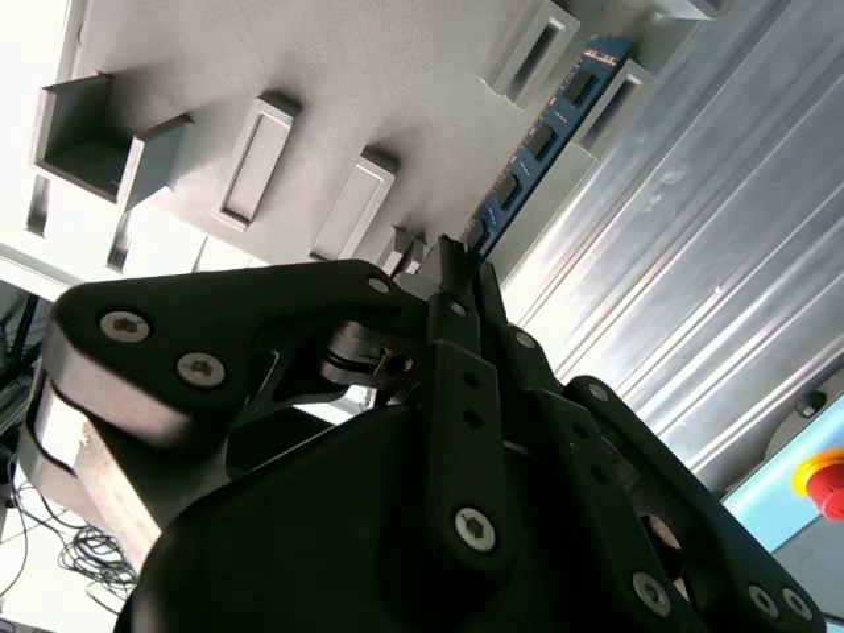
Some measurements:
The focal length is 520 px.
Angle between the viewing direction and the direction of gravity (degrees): 31 degrees
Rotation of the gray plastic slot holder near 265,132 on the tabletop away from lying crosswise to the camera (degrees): 60 degrees
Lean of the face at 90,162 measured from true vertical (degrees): 4 degrees
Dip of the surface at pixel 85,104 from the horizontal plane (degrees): 87 degrees
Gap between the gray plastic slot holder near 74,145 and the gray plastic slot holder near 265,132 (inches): 0.8 inches
